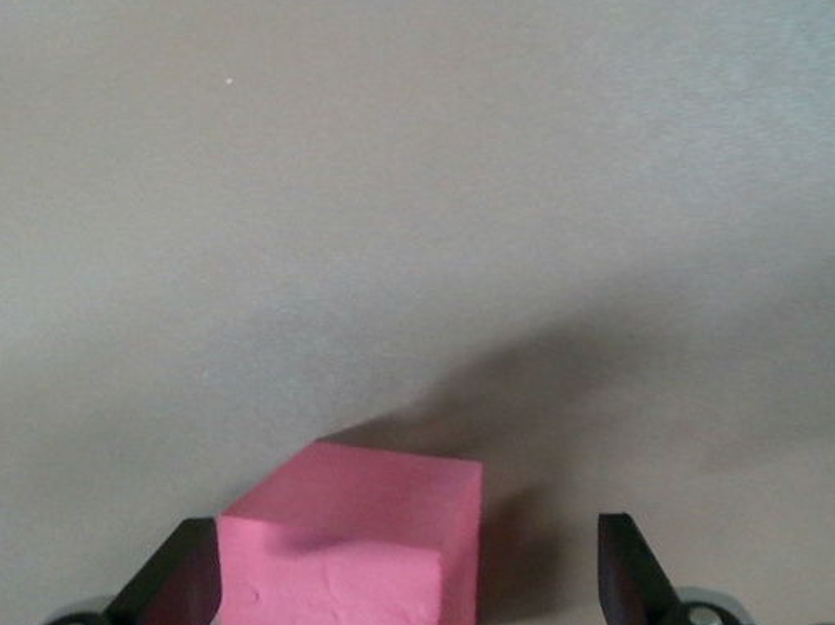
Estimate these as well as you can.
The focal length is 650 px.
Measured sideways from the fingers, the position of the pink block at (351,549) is 0.014m left.
